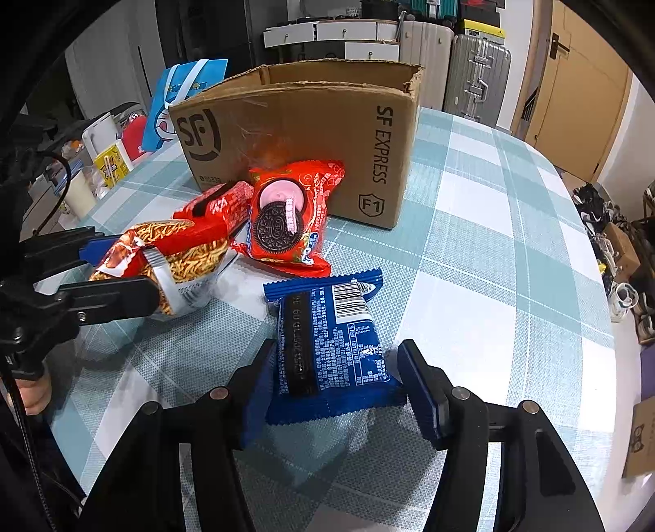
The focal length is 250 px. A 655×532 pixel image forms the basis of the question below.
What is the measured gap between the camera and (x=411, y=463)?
0.322ft

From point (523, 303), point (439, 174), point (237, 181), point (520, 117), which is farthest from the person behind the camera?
point (520, 117)

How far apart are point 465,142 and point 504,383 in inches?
13.22

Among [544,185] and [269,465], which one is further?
[544,185]

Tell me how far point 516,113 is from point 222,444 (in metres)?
2.368

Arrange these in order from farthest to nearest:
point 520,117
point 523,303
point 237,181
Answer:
point 520,117
point 237,181
point 523,303

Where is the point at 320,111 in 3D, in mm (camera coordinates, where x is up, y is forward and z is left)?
(100, 121, 11)

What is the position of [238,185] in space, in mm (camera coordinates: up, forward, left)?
(80, 181, 83)

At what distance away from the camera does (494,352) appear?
0.130 metres

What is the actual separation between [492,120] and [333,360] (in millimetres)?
1782

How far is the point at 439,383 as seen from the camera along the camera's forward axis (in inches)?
3.19

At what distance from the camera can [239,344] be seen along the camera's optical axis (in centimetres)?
13.7

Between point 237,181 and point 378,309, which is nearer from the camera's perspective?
point 378,309

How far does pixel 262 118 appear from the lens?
13.4cm

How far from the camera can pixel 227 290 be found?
0.517 feet

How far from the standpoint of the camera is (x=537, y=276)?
0.161 meters

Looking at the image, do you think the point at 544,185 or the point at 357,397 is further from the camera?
the point at 544,185

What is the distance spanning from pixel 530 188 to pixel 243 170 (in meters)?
0.330

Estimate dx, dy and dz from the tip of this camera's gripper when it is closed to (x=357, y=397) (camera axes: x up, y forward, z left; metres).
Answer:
(-0.015, -0.024, -0.007)

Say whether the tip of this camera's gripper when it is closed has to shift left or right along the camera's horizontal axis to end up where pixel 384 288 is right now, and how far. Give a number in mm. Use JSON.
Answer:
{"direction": "right", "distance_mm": 27}

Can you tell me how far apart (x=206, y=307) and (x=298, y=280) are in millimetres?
67

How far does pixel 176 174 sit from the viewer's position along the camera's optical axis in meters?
0.278

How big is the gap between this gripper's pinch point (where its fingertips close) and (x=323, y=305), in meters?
0.027

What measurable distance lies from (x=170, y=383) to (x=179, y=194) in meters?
0.226

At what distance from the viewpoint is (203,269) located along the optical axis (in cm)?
11.6

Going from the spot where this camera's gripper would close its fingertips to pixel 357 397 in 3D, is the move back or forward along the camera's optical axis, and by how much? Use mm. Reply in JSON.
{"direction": "back", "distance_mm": 24}

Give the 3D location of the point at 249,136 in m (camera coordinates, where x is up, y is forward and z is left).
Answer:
(0.105, 0.149, 0.065)
